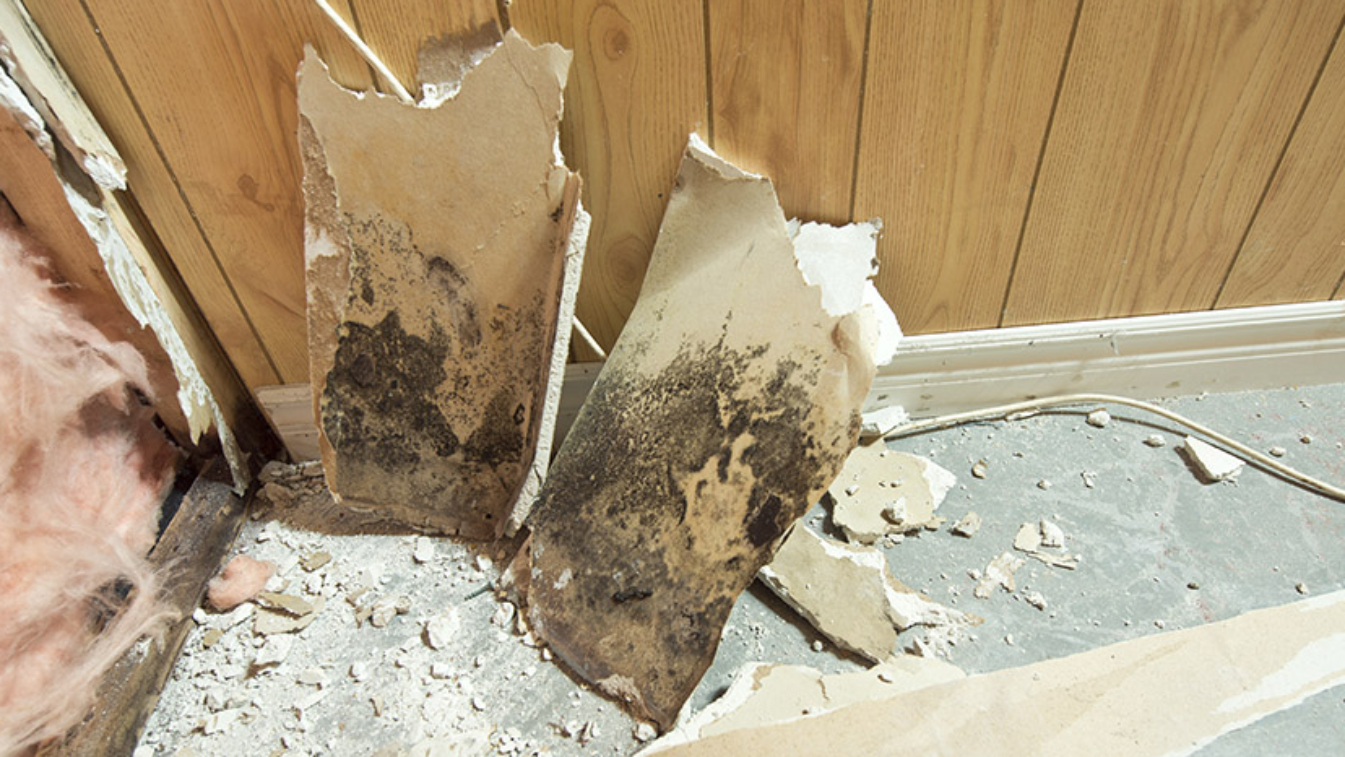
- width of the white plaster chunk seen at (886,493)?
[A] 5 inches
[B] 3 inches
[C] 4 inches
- [C] 4 inches
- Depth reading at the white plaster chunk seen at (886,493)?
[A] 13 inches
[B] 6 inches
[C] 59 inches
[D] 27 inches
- [D] 27 inches
